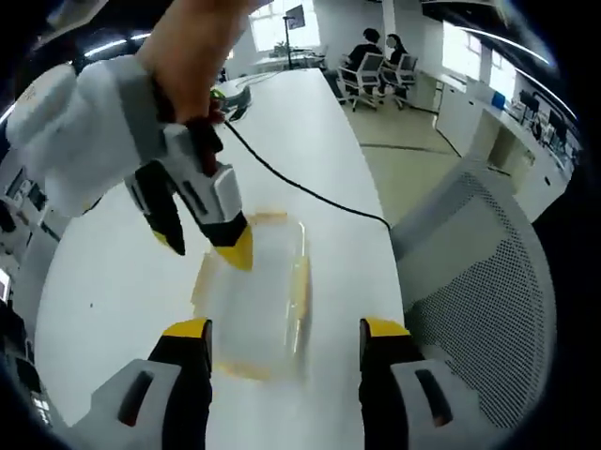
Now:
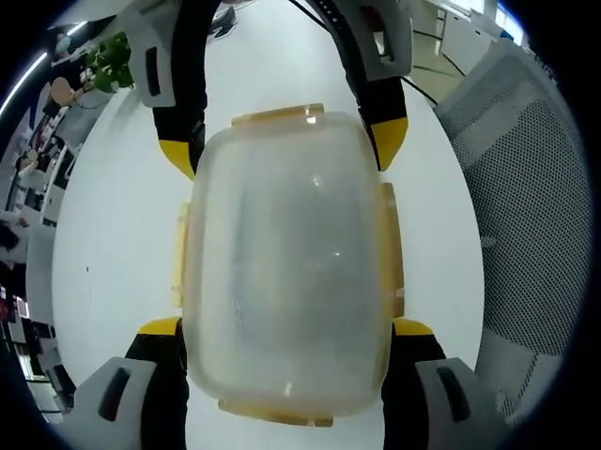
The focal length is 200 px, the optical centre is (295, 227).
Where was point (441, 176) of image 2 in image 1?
[379, 294]
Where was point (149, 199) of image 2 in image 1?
[158, 274]
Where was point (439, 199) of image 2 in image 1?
[373, 312]
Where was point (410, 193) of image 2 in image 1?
[348, 309]
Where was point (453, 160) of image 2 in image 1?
[394, 278]
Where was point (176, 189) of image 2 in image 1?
[181, 276]
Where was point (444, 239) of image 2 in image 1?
hidden
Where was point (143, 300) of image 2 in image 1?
[144, 348]
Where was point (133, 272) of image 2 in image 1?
[139, 325]
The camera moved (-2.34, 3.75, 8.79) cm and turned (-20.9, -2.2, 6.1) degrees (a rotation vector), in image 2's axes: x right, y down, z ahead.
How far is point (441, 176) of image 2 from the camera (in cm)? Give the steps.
In image 1: (379, 294)
Lens distortion: too large to triangulate
Estimated depth ≈ 15.6 cm
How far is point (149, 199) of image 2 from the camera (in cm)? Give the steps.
In image 1: (158, 274)
Lens distortion: too large to triangulate
Estimated depth ≈ 21.6 cm
